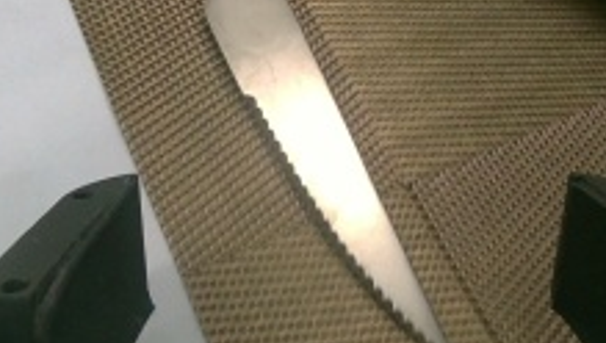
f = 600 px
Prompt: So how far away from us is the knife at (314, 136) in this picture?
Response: Around 0.140 meters.

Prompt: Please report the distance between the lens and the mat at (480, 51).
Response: Its depth is about 0.158 meters.

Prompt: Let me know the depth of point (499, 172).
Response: Estimated at 0.146 meters.

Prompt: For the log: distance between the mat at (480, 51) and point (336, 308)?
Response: approx 0.078 meters

